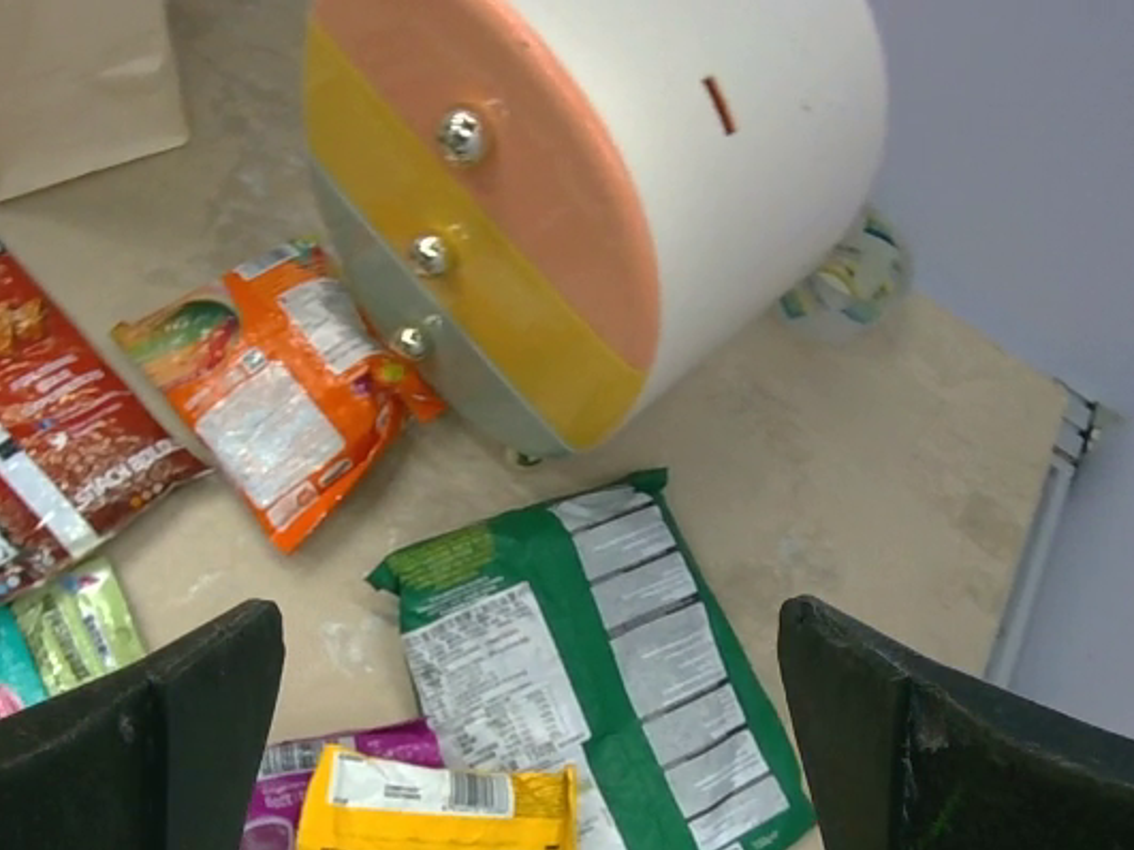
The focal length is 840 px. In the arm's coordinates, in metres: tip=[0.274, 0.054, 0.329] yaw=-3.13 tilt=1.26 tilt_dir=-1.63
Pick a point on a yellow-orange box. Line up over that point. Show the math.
Yellow-orange box: pixel (436, 823)
Where the gripper would land: (407, 751)
Offset right in the image: about 0.013 m
Offset up in the image: about -0.031 m
Image right, in the arm's axes = (cos(yaw), sin(yaw)) = (cos(-3.13), sin(-3.13)) = (-1.000, -0.012)
Image up, in the arm's axes = (-sin(yaw), cos(yaw)) = (0.012, -1.000)
Move = offset right * image right + offset up * image up = 0.013 * (-1.000, -0.012) + (-0.031) * (0.012, -1.000) = (-0.013, 0.031) m
Target = tip + move = (0.274, 0.054) + (-0.013, 0.031) = (0.261, 0.085) m
Distance to move = sqrt((-0.013)^2 + 0.031^2) = 0.034 m
Lined up before moving (within 0.02 m)? 0.034 >= 0.02, so no
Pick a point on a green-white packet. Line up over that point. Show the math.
Green-white packet: pixel (607, 705)
Where the gripper would land: (407, 751)
Offset right in the image: about 0.109 m
Offset up in the image: about 0.030 m
Image right, in the arm's axes = (cos(yaw), sin(yaw)) = (cos(-3.13), sin(-3.13)) = (-1.000, -0.012)
Image up, in the arm's axes = (-sin(yaw), cos(yaw)) = (0.012, -1.000)
Move = offset right * image right + offset up * image up = 0.109 * (-1.000, -0.012) + 0.030 * (0.012, -1.000) = (-0.109, -0.031) m
Target = tip + move = (0.274, 0.054) + (-0.109, -0.031) = (0.165, 0.023) m
Distance to move = sqrt((-0.109)^2 + (-0.031)^2) = 0.113 m
Lined up before moving (within 0.02 m)? 0.113 >= 0.02, so no
